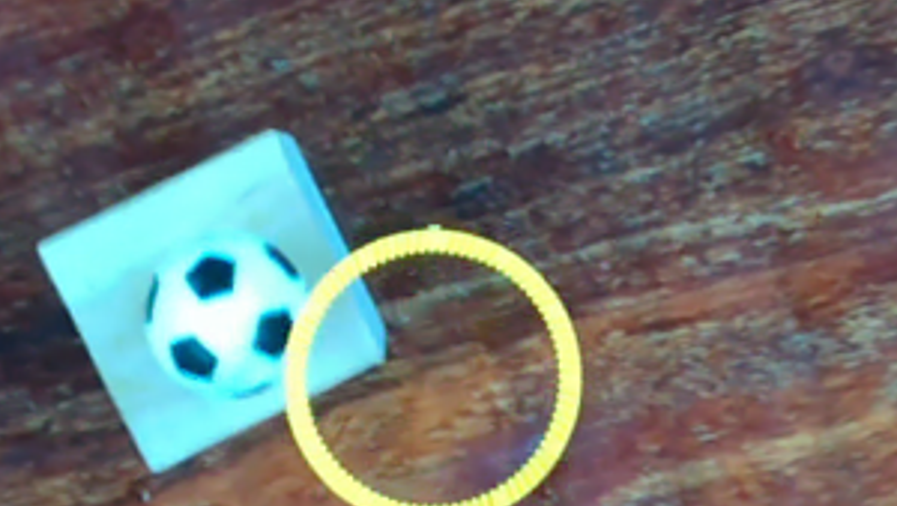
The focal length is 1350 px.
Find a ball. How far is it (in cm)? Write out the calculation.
Pixel: (228, 285)
Edges: (196, 386), (246, 236)
Size in pixels = √((246 − 196)² + (386 − 236)²) = 158 px
True size ≈ 3.3 cm
Distance from the camera = focal length × true size / size in pixels = 1350 × 3.3 / 158 = 28.2 cm
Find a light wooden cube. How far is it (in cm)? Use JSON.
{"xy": [249, 193], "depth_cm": 30.7}
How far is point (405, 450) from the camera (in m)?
0.375
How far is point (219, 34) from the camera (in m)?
0.361
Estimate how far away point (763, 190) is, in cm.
37.1
